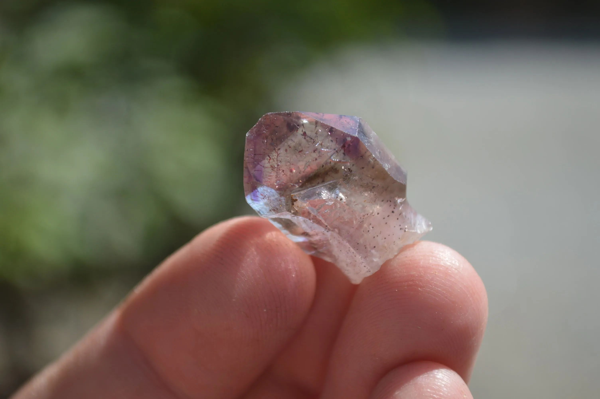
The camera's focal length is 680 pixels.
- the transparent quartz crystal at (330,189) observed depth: 8 cm.
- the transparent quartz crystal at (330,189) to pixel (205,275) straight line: 2 cm.
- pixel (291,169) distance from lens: 8 cm.
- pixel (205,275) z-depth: 8 cm.
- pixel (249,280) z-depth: 8 cm.
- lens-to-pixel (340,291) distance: 8 cm.
